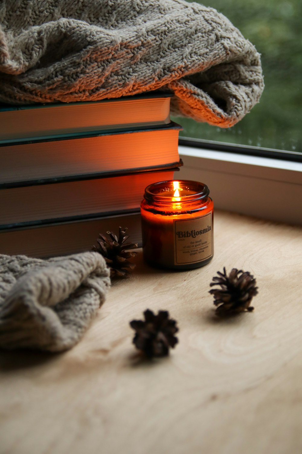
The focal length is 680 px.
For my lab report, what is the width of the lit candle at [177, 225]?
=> 6.8 centimetres
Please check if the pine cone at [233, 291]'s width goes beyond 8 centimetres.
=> no
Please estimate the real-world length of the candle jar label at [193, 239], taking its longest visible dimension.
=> 5.7 centimetres
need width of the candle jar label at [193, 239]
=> 4.0 centimetres
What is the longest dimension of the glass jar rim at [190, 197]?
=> 6.3 centimetres
